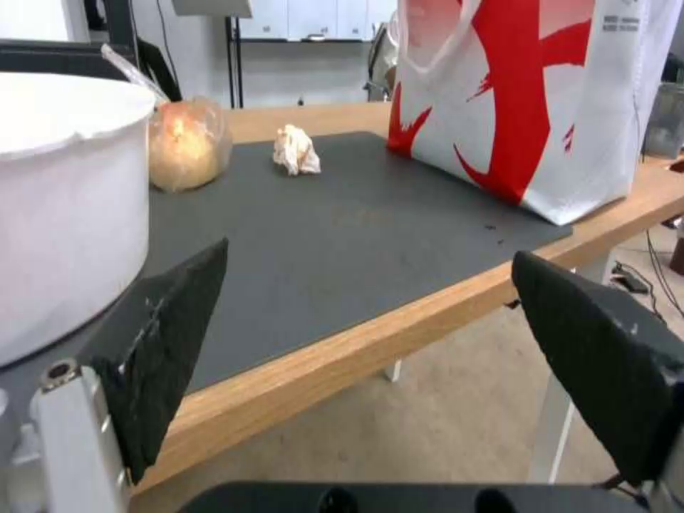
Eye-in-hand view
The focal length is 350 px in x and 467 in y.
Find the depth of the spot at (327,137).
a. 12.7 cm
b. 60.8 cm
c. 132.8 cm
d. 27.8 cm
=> b
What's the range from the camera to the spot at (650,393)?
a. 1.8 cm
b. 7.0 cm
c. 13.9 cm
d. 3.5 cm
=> b
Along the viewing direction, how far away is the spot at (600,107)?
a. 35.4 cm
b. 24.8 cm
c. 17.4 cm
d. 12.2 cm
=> a
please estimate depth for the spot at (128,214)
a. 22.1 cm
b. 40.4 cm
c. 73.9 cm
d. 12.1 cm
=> a
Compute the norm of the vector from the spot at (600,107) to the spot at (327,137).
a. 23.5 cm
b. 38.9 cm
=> b
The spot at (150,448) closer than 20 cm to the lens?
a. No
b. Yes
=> b
